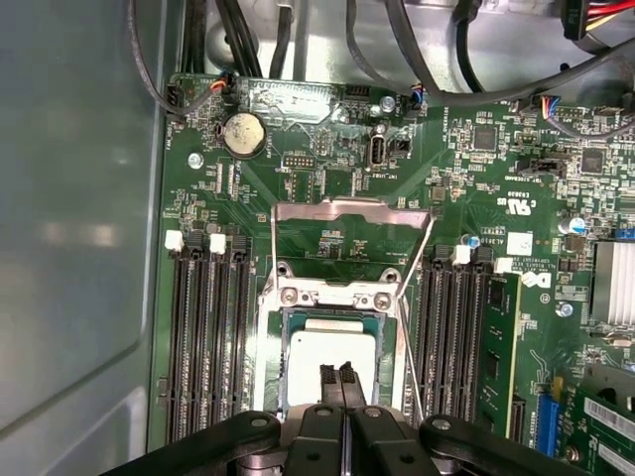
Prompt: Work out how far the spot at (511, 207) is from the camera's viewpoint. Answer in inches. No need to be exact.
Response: 8

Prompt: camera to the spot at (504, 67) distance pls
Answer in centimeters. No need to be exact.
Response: 21

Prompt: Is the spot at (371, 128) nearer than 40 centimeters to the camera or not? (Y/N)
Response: Y

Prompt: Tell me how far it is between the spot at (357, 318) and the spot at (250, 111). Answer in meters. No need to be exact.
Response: 0.12

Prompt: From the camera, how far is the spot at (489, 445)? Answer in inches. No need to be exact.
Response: 4

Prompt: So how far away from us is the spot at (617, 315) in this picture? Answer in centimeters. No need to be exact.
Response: 19

